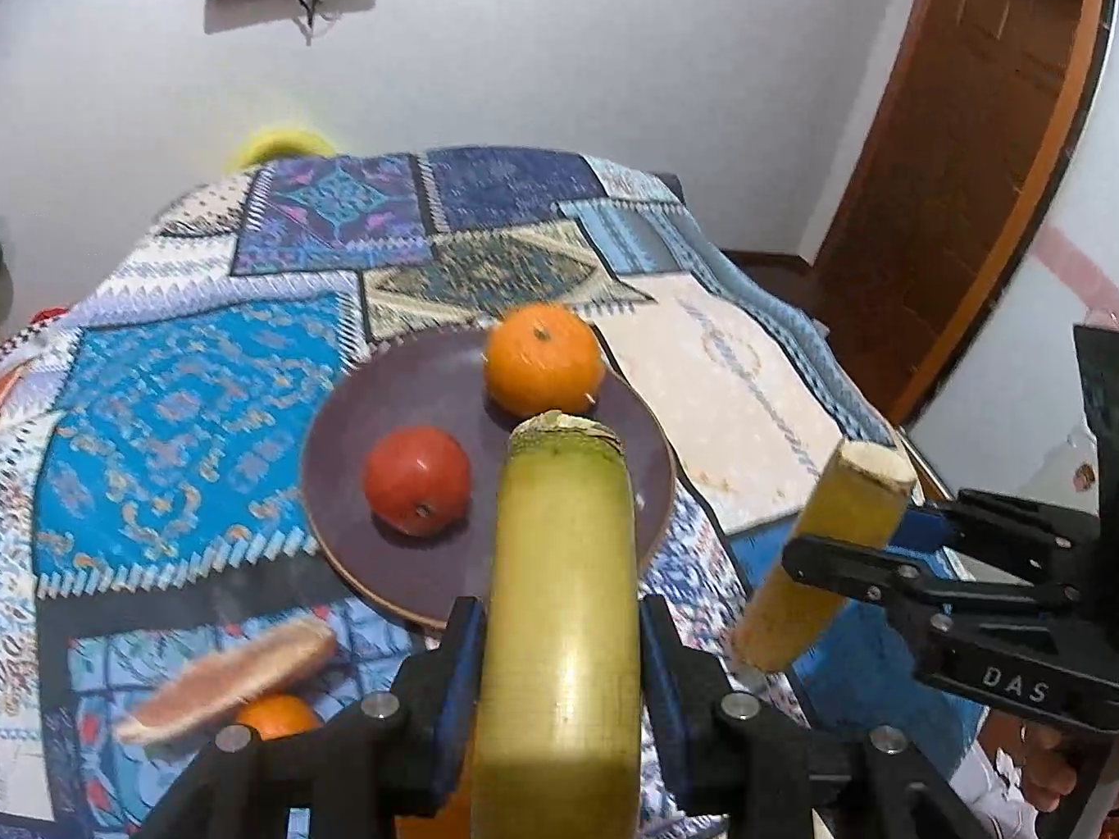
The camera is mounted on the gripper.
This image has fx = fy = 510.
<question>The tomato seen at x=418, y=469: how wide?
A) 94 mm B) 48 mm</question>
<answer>B) 48 mm</answer>
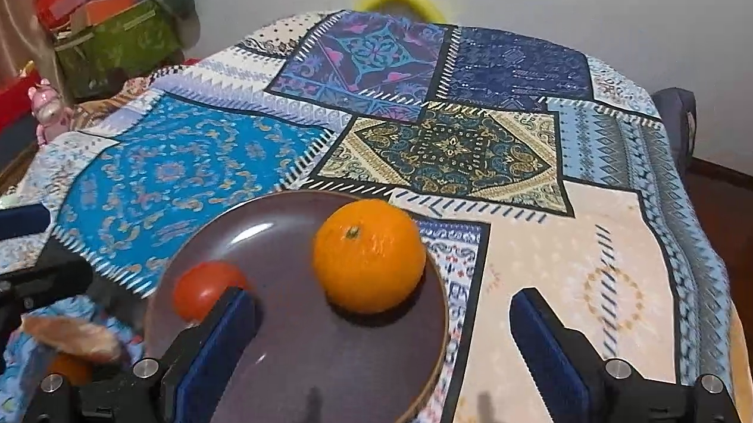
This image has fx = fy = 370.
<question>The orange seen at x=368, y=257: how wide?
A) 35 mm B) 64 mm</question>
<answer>B) 64 mm</answer>
